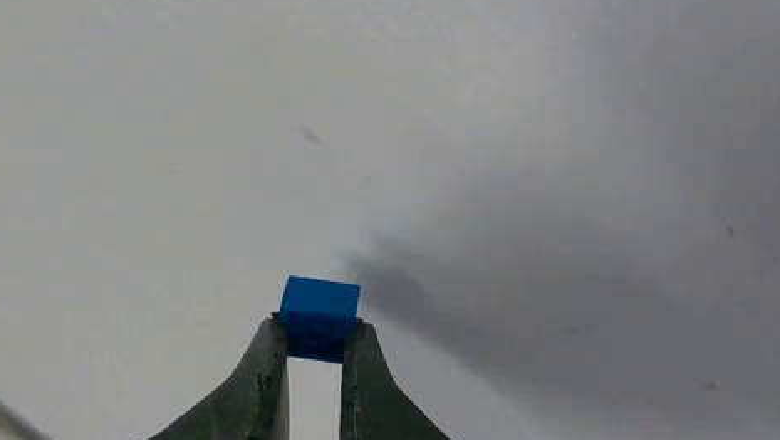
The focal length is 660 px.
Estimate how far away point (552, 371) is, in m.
0.17
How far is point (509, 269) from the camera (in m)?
0.15
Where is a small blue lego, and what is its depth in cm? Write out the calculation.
Location: (317, 314)
Edge pixels: (277, 314), (355, 325)
Size in pixels = sqrt((355 - 277)^2 + (325 - 314)^2) = 79 px
Physical size: about 1.6 cm
Distance from the camera = focal length * physical size / size in pixels = 660 * 1.6 / 79 = 13.4 cm
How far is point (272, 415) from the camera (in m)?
0.10
